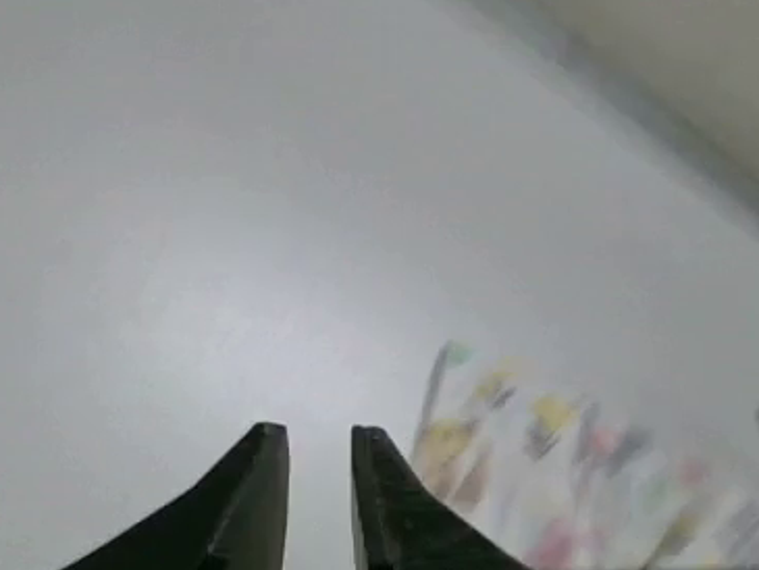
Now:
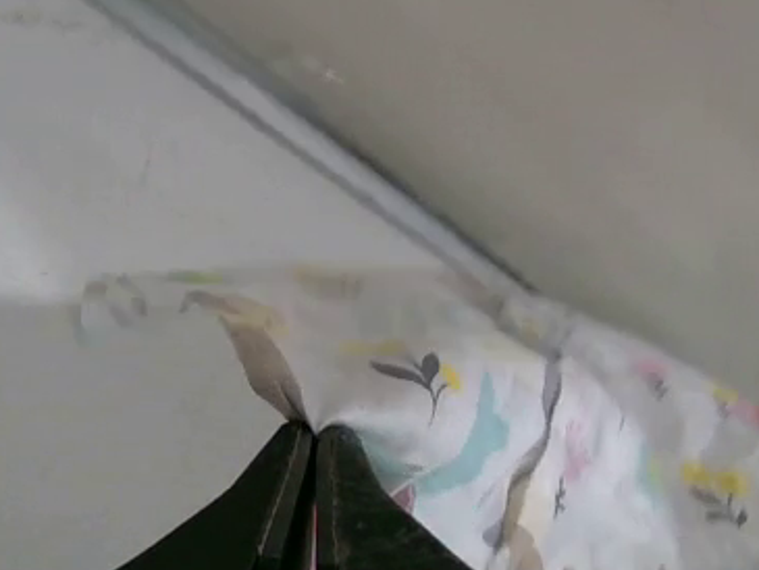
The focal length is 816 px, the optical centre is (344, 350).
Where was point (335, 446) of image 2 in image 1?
on the gripper
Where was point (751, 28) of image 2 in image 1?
out of view
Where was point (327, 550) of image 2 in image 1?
on the gripper
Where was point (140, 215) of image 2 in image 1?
[247, 53]
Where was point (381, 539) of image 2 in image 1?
on the gripper
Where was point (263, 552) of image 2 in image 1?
on the gripper
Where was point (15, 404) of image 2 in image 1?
[136, 209]
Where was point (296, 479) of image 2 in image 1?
on the gripper
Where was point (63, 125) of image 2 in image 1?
out of view
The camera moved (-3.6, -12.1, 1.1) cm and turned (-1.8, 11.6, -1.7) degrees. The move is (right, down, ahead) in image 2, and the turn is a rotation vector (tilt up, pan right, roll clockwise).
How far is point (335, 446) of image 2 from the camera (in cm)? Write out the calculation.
In image 1: it moves with the camera, so can't triangulate
Depth by eye ≈ 12.7 cm
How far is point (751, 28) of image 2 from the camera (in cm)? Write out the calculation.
In image 1: out of view, so can't triangulate
Depth by eye ≈ 38.2 cm
